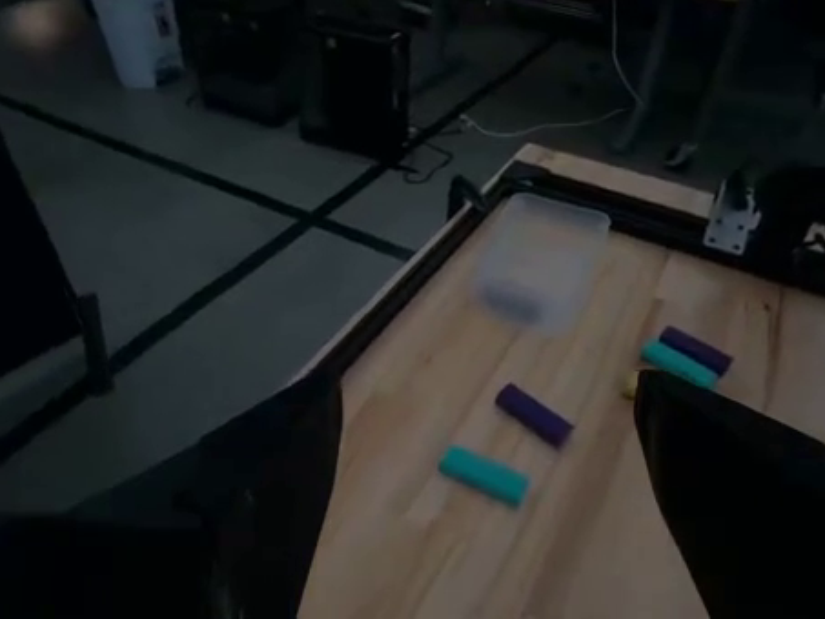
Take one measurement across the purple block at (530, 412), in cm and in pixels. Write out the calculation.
Real size ≈ 7.5 cm
Opposite edges: (500, 391), (565, 437)
Apparent size = √((565 − 500)² + (437 − 391)²) = 80 px
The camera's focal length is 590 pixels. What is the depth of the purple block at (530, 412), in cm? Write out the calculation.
Depth = focal length × real size ÷ apparent size = 590 × 7.5 ÷ 80 = 55.3 cm
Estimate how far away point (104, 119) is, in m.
2.833
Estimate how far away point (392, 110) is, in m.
2.488
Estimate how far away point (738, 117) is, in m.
2.865
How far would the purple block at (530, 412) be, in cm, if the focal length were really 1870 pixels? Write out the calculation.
Depth = focal length × real size ÷ apparent size = 1870 × 7.5 ÷ 80 = 175.3 cm
